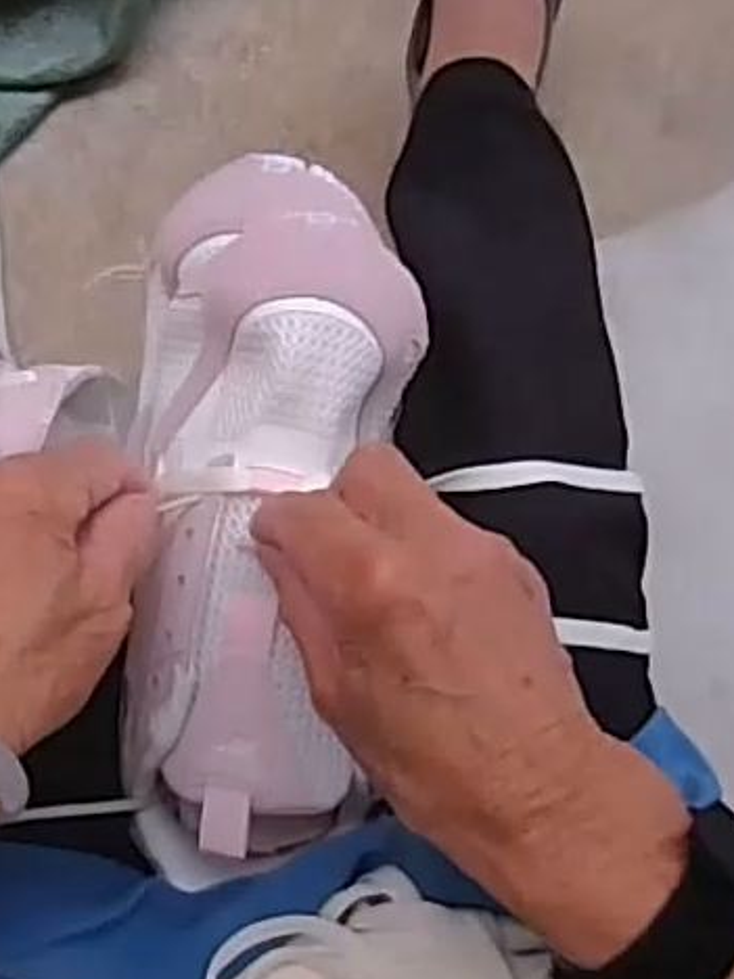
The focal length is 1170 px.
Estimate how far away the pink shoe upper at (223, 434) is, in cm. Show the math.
Opposite edges: (297, 157), (209, 885)
Real span ~ 25.4 cm
Span in the image = sqrt((297 - 209)**2 + (885 - 157)**2) = 733 px
Depth = focal length * real span / span in the image = 1170 * 25.4 / 733 = 40.5 cm
